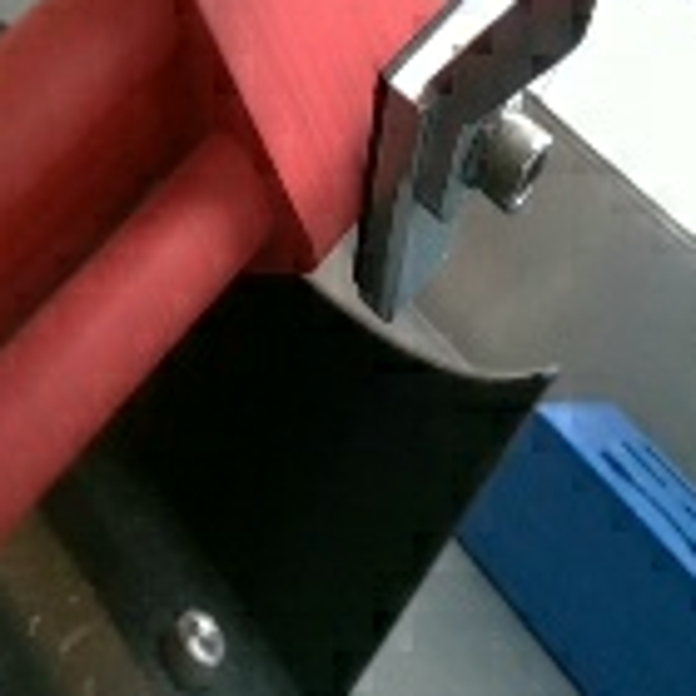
Operator: Can you tell how far the spot at pixel x=196, y=410 is from the camera?
Robot: 0.165 m
Operator: Would you say the spot at pixel x=405, y=678 is behind the spot at pixel x=444, y=186, depth-wise, from the camera's view?
Robot: yep
Operator: Does the spot at pixel x=221, y=211 sit beyond the 0.2 m mark from the camera?
Robot: nope
Operator: which is nearer, the spot at pixel x=300, y=350 or the spot at pixel x=693, y=275
Robot: the spot at pixel x=300, y=350
Operator: More than 1 m between the camera and the spot at pixel x=584, y=295?
Robot: nope
Operator: What is the true 3D distance from the spot at pixel x=693, y=275 to the spot at pixel x=196, y=410?
Robot: 0.468 m
